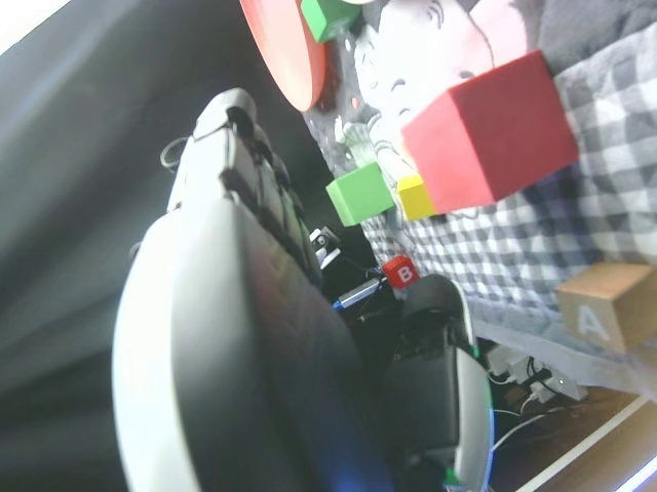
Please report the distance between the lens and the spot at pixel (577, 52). 12.5 cm
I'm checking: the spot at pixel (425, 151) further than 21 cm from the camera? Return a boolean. false
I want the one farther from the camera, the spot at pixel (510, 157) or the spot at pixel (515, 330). the spot at pixel (515, 330)
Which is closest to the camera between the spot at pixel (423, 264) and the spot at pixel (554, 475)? the spot at pixel (423, 264)
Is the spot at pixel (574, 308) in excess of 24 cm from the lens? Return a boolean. false
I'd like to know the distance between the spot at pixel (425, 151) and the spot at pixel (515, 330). 16.2 cm
